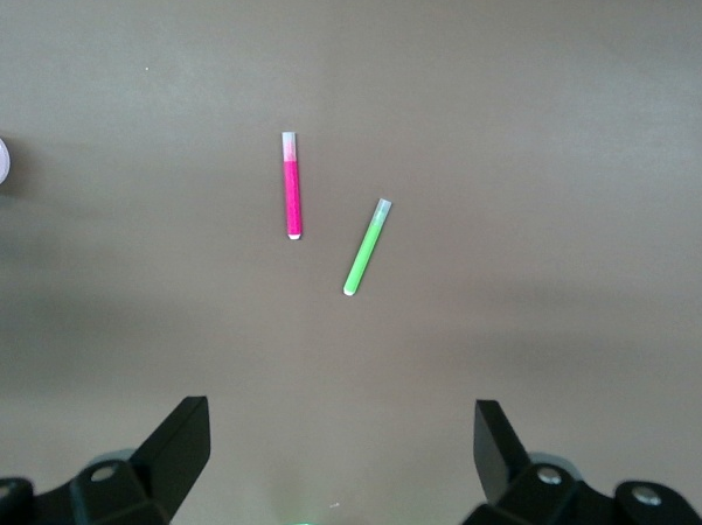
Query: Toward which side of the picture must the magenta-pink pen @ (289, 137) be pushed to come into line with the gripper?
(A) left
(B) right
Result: (B)
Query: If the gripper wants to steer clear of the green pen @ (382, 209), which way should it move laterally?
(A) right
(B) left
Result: (B)
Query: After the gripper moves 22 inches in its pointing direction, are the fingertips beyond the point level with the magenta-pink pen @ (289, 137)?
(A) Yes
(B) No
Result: (A)
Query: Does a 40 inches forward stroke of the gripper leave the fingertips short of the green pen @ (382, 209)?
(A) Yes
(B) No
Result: (B)
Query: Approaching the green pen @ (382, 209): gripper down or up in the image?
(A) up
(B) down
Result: (A)
